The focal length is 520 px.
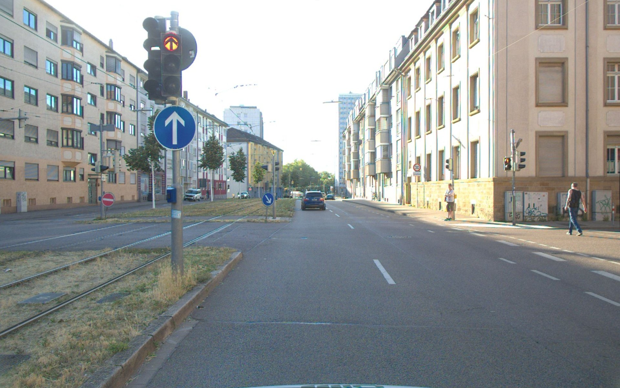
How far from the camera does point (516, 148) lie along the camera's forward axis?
2520cm

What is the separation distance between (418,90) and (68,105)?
97.3 feet

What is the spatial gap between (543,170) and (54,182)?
1467 inches

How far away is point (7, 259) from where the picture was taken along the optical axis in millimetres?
11091

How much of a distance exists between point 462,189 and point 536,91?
6.86 metres

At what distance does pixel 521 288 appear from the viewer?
8392 mm

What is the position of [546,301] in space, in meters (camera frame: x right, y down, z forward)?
(3.28, 1.49, 7.41)

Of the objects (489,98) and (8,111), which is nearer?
(489,98)

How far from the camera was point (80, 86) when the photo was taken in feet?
152

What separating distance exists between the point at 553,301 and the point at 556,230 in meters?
14.0

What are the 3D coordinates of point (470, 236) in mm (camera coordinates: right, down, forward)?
(5160, 1426, 17267)

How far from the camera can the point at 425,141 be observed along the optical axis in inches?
1524

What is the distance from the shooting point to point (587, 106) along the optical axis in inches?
991

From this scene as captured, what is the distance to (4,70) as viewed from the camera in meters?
36.2

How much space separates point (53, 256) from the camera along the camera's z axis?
11.9 meters

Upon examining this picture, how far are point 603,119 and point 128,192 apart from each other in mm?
50487

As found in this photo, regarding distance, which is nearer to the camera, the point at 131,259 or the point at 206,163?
the point at 131,259

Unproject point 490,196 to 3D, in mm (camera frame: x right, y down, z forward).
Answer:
(8627, 265, 25634)

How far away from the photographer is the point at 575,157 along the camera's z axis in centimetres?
2524

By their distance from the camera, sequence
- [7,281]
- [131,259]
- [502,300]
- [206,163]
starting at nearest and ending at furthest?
1. [502,300]
2. [7,281]
3. [131,259]
4. [206,163]

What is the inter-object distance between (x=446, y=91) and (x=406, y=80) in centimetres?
1267

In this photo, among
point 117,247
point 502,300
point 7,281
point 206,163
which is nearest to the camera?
point 502,300

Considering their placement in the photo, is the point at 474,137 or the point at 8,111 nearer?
the point at 474,137
